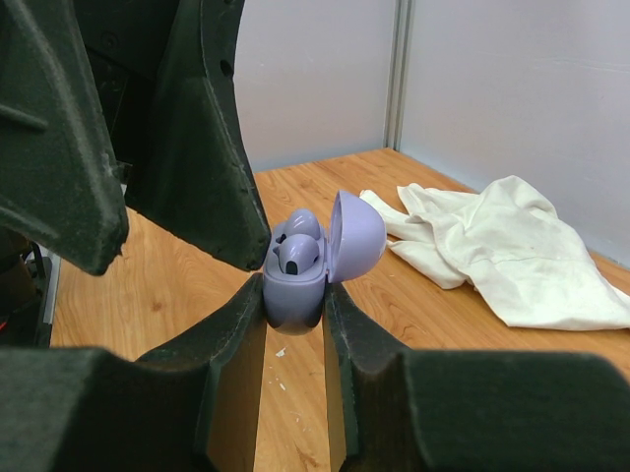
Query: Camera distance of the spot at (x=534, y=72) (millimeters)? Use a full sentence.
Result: From the viewpoint of this photo, the spot at (x=534, y=72) is 603 mm away.
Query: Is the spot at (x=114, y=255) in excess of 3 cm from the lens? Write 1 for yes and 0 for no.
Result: 1
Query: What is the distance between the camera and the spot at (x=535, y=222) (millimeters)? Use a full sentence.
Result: The spot at (x=535, y=222) has a depth from the camera of 542 mm.
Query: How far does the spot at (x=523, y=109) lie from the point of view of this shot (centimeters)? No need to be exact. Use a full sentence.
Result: Relative to the camera, the spot at (x=523, y=109) sits at a depth of 64 cm.
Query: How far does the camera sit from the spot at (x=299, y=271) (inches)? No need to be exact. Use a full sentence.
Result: The depth of the spot at (x=299, y=271) is 5 in.
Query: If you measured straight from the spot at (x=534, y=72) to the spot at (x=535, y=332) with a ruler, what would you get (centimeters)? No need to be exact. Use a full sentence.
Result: In the real scene, the spot at (x=534, y=72) and the spot at (x=535, y=332) are separated by 42 cm, point to point.
